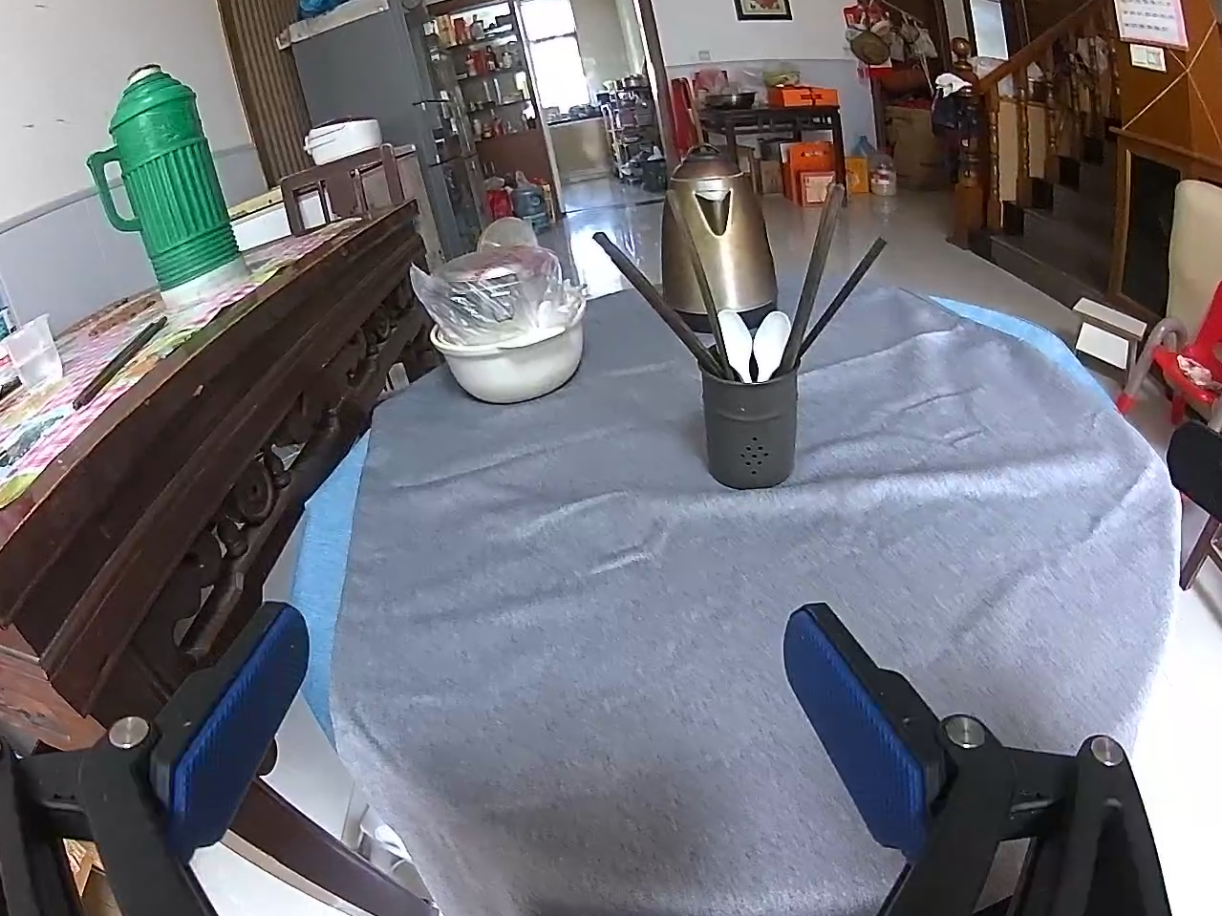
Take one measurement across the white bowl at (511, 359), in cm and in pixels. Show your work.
Real size ≈ 15.1 cm
Opposite edges: (450, 368), (582, 351)
Size in the image = √((582 − 450)² + (368 − 351)²) = 133 px
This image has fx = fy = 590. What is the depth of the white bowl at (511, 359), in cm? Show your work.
Distance = focal length × real size / size in the image = 590 × 15.1 / 133 = 67.0 cm
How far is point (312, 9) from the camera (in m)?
2.21
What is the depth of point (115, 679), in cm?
29.3
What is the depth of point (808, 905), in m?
0.20
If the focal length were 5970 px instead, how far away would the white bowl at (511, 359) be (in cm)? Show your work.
Distance = focal length × real size / size in the image = 5970 × 15.1 / 133 = 677.8 cm
